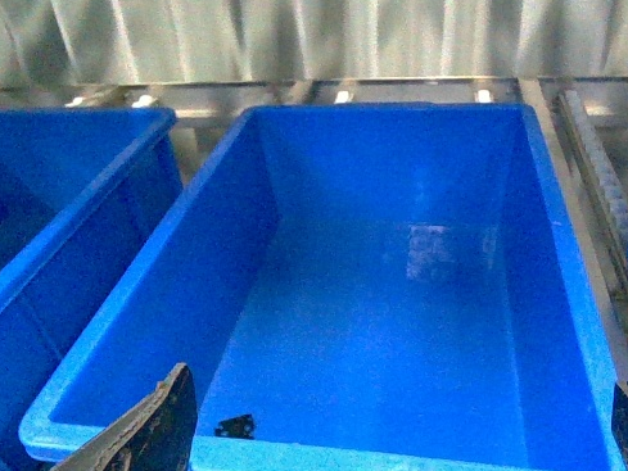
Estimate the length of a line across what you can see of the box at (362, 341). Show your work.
Real size ≈ 36.1 cm
Edges: (78, 341), (606, 341)
Size in pixels = 606 - 78 = 528 px
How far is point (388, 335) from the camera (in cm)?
58.0
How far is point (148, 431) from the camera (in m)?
0.08
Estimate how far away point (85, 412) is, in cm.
33.5
